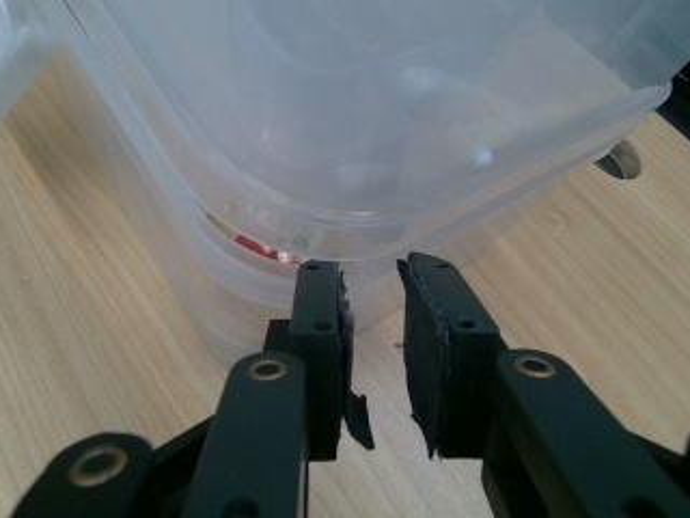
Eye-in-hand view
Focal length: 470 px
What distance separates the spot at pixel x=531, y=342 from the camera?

0.241 metres

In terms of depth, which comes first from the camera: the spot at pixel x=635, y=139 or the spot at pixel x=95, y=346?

the spot at pixel x=95, y=346

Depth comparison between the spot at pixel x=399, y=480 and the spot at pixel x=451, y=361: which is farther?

the spot at pixel x=399, y=480

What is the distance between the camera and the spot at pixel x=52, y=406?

0.171 metres

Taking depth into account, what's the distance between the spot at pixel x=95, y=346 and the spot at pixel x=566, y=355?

0.222 metres

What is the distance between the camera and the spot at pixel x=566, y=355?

0.242 metres

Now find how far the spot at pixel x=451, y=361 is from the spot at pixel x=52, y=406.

0.162 metres

